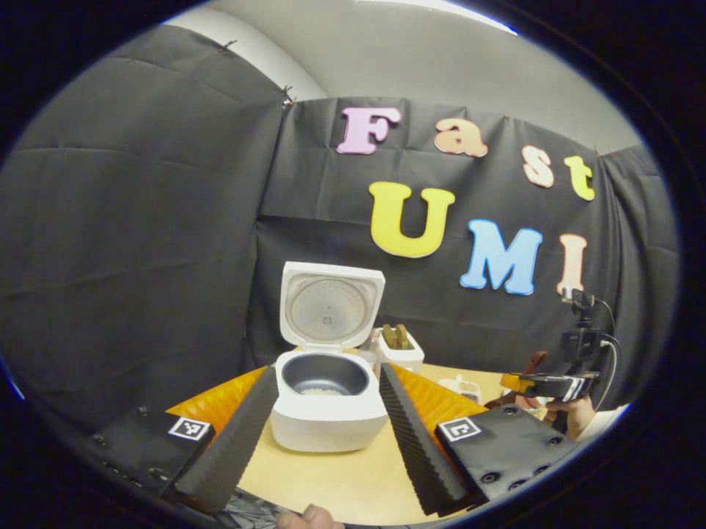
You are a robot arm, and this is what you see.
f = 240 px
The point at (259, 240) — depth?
~45.5 inches
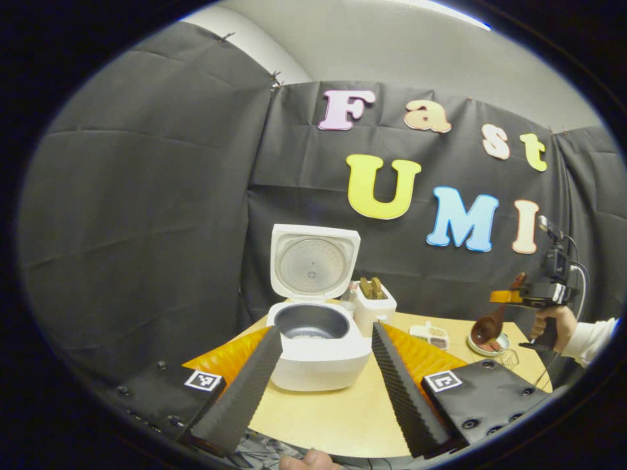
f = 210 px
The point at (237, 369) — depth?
~3.2 inches
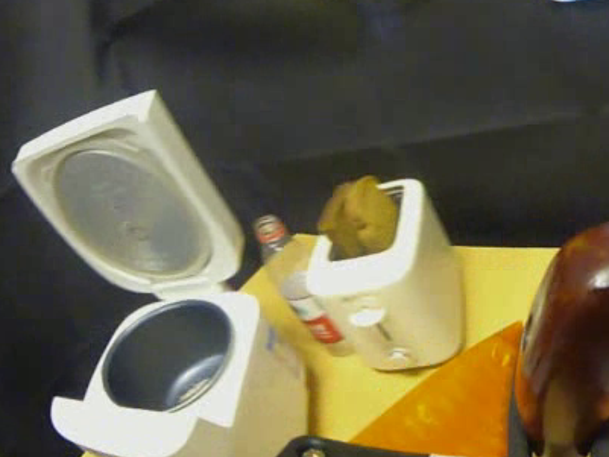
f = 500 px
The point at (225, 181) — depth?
~38.8 inches
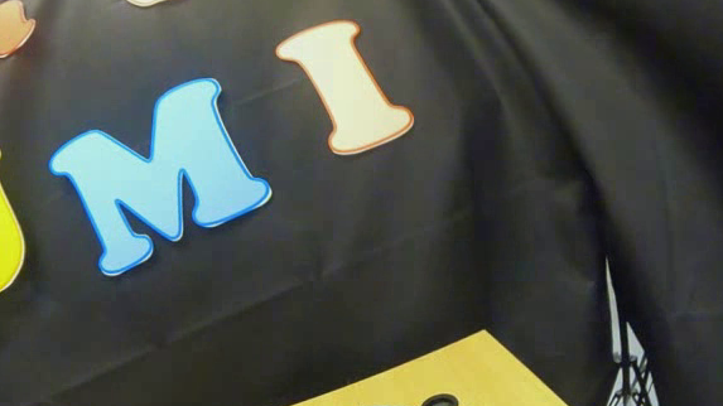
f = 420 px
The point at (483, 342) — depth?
~24.1 inches
